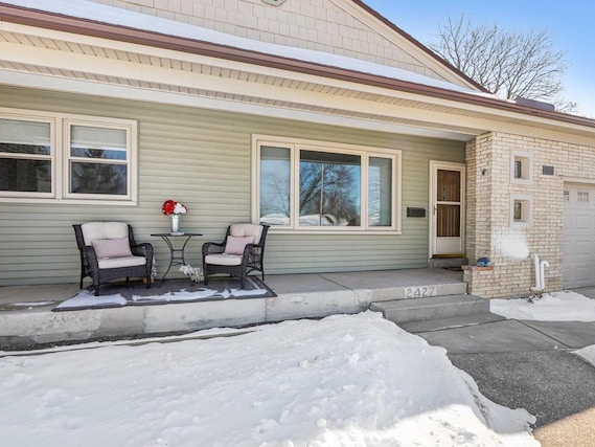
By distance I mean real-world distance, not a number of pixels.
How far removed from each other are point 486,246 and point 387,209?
6.08 ft

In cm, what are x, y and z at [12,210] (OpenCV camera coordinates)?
(-385, -17, 448)

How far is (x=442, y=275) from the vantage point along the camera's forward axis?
5.38 meters

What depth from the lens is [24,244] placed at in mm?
4534

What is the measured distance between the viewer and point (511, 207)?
4981mm

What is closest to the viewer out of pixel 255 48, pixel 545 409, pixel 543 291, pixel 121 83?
pixel 545 409

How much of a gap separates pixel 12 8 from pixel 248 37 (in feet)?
11.5

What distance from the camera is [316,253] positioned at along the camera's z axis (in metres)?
5.70

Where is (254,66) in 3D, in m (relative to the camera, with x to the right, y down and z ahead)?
(-0.47, -1.74, 3.58)

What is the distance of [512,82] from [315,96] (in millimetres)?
14505

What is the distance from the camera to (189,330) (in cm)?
362

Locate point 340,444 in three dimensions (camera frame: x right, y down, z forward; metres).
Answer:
(0.24, 1.21, 1.75)

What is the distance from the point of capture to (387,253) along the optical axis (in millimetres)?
6098

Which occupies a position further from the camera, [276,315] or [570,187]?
[570,187]

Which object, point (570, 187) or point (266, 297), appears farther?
point (570, 187)

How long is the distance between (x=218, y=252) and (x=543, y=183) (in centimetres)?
545

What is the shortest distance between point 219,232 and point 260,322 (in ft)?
6.35

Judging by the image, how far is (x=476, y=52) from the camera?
14.1 m

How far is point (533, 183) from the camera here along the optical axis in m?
5.13

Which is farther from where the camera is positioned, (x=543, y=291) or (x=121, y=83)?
(x=543, y=291)

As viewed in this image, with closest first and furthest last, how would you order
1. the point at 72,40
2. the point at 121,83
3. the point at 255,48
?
the point at 72,40 → the point at 121,83 → the point at 255,48

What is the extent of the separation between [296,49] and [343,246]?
3548 millimetres

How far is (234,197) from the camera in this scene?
209 inches
